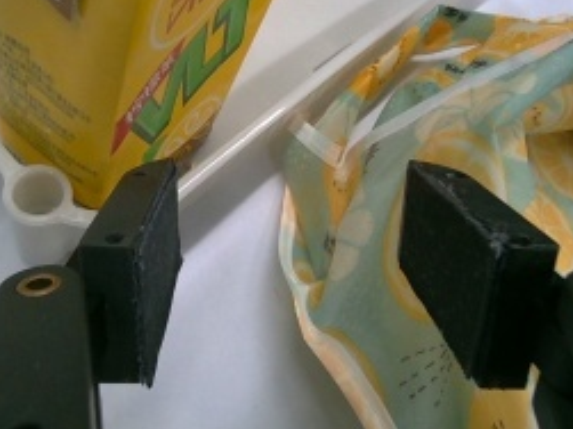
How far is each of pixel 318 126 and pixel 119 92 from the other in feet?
0.34

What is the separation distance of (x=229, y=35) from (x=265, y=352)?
0.10 metres

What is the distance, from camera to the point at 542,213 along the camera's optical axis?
0.796 ft

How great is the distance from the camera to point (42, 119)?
0.11 metres

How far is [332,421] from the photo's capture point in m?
0.17

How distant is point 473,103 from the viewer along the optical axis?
0.14m

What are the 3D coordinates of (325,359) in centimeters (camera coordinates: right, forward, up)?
(1.1, 14.5, -4.1)

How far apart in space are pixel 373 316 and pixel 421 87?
0.276ft

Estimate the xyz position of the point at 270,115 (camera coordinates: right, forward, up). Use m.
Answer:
(-0.005, 0.158, 0.032)

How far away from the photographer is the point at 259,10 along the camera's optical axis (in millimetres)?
133

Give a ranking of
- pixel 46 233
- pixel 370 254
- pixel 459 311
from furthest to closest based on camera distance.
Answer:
pixel 370 254, pixel 46 233, pixel 459 311

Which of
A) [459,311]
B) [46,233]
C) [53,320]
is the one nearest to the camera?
[53,320]

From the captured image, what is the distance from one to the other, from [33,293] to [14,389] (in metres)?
0.02

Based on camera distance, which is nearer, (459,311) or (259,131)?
(459,311)

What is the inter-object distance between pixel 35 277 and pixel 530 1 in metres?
0.35

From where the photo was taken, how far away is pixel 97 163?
0.373ft

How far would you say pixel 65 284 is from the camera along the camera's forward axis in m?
0.07

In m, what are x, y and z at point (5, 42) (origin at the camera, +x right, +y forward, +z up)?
(-0.058, 0.095, 0.035)

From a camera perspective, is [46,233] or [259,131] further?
[259,131]

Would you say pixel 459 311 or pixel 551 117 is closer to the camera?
pixel 459 311

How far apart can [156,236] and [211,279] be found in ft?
0.30

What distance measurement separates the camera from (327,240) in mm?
172

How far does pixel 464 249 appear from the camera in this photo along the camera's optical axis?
8.4 centimetres
